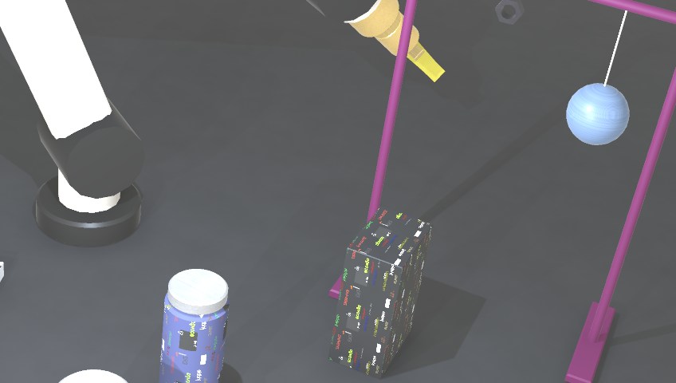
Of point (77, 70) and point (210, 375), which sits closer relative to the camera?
point (210, 375)

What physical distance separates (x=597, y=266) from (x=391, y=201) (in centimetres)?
29.3

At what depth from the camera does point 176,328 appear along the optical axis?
1123mm

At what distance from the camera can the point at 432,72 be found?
63.94 inches

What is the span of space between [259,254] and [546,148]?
566 mm

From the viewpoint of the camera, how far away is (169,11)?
2030 millimetres

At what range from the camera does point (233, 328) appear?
4.323ft

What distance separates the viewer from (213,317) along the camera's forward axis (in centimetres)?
112.0

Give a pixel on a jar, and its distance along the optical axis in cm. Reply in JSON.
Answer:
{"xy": [194, 328], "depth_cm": 111.7}

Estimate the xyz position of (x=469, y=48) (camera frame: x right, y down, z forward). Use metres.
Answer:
(0.240, -0.260, 2.073)

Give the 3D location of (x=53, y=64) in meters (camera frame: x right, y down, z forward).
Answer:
(-0.319, -0.142, 1.278)

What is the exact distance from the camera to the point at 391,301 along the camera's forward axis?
4.002 feet

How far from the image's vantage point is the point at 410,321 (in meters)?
1.335

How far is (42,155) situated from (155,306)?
14.25 inches

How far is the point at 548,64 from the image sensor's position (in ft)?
6.760

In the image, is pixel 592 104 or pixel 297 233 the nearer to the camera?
pixel 592 104

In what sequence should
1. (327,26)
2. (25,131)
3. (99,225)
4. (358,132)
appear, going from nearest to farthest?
(99,225), (25,131), (358,132), (327,26)

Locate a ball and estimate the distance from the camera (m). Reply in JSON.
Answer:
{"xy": [597, 114], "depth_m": 1.204}

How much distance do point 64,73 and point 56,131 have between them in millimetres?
89
